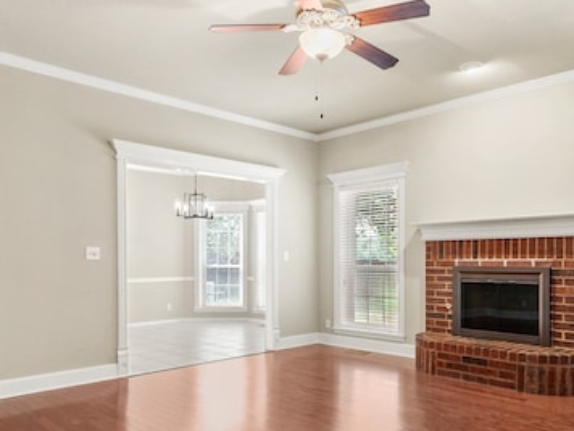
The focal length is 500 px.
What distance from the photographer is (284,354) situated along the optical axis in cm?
609

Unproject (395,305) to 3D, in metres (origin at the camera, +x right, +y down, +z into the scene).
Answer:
(1.35, 1.12, 5.98)

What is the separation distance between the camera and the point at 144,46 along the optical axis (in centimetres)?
434

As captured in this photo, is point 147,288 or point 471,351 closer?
point 471,351

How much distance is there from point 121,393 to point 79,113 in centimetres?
267

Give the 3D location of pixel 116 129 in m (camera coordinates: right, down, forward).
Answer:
(-1.70, -0.84, 5.26)

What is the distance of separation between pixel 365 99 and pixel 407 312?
2516 millimetres

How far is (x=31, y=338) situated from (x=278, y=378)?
89.8 inches

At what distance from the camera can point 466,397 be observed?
3994 millimetres

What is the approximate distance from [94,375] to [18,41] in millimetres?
3016

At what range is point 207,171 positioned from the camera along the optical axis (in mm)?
5902

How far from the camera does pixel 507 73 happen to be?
4.73 m

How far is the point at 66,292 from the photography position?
188 inches

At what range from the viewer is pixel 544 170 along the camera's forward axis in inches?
188

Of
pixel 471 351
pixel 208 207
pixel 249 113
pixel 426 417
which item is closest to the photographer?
pixel 426 417

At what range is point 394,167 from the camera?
6.11 meters

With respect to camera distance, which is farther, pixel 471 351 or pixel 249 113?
pixel 249 113

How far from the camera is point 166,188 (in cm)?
1018

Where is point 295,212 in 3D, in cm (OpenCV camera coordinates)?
(14, -3, 687)

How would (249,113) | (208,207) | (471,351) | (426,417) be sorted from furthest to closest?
(208,207)
(249,113)
(471,351)
(426,417)

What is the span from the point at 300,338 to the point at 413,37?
13.7ft

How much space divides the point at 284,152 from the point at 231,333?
3228 mm

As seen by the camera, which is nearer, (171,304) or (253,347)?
(253,347)
